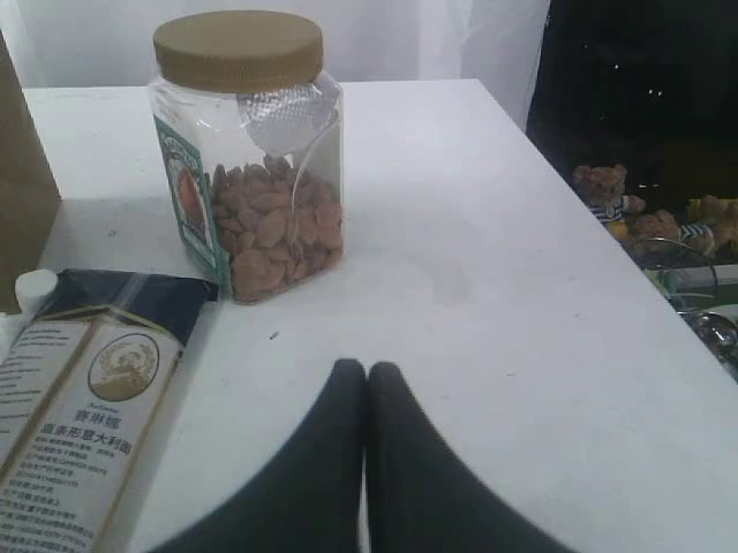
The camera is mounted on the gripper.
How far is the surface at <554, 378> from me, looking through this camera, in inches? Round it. Roughly 13in
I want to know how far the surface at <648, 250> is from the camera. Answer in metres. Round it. Roughly 1.79m
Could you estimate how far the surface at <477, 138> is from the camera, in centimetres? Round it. Roughly 59cm
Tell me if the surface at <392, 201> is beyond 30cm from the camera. Yes
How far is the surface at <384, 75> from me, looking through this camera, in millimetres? Roughly 770mm
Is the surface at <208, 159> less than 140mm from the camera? No
